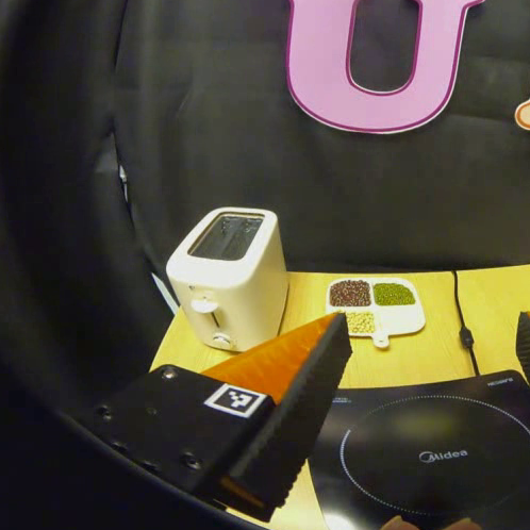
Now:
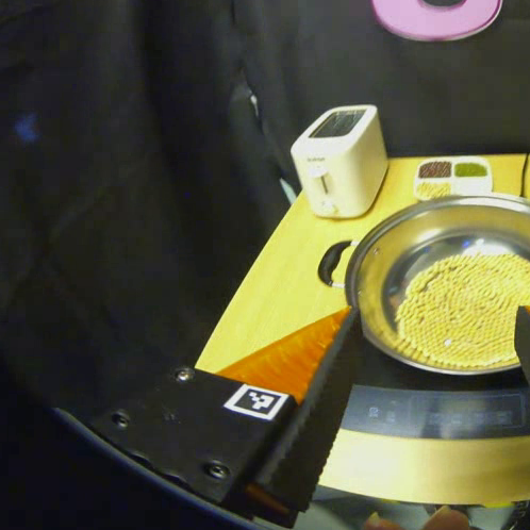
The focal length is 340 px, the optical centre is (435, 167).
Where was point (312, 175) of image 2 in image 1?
[198, 308]
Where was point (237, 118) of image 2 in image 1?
[101, 197]
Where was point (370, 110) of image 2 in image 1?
[269, 217]
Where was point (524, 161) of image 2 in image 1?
[452, 281]
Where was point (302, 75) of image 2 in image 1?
[184, 152]
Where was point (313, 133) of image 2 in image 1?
[196, 244]
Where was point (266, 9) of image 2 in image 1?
[156, 54]
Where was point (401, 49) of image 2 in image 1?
[312, 134]
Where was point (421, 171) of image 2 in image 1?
[333, 295]
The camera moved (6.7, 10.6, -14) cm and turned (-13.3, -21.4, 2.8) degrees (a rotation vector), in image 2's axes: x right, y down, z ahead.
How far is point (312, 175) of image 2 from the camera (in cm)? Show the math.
Same point in image 1: (198, 308)
Lens distortion: too large to triangulate
Depth by eye ≈ 55.8 cm
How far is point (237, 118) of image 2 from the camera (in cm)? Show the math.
Same point in image 1: (101, 197)
Lens distortion: too large to triangulate
Depth by eye ≈ 72.4 cm
